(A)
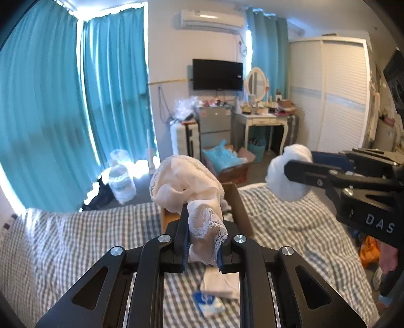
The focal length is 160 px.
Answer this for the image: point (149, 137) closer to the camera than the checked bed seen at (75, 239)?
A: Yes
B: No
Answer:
B: No
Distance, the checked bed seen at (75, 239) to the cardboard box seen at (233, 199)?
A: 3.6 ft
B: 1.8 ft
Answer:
B: 1.8 ft
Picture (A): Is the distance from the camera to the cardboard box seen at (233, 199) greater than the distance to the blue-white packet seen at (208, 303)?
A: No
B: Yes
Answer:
B: Yes
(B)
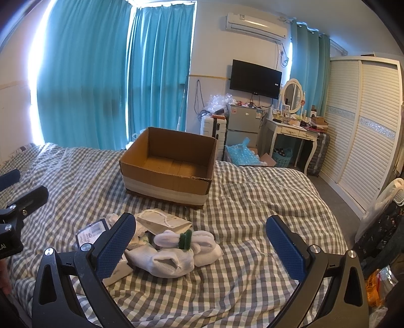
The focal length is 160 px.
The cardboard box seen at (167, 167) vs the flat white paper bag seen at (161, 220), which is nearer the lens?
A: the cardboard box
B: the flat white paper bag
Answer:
B: the flat white paper bag
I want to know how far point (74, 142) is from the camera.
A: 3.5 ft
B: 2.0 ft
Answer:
A: 3.5 ft
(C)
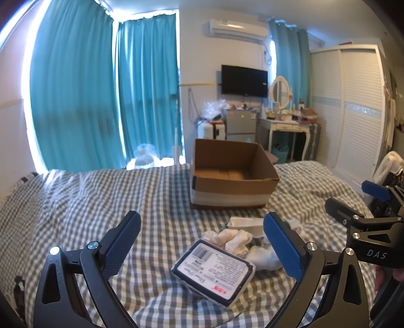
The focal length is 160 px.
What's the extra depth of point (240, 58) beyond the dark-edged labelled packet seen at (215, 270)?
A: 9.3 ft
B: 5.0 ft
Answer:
B: 5.0 ft
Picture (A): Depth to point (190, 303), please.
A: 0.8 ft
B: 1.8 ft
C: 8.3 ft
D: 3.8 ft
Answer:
A: 0.8 ft
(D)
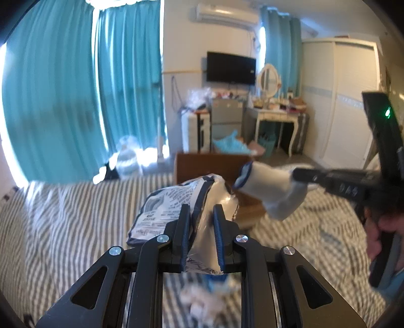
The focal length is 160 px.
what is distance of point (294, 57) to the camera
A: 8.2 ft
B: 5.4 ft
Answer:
B: 5.4 ft
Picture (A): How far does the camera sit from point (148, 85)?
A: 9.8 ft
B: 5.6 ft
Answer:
B: 5.6 ft
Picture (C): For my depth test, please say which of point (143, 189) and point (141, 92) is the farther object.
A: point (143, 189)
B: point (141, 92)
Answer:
B: point (141, 92)
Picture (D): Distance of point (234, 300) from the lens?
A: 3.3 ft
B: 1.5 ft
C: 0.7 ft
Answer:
C: 0.7 ft
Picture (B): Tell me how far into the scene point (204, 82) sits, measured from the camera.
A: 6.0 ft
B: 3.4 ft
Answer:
A: 6.0 ft
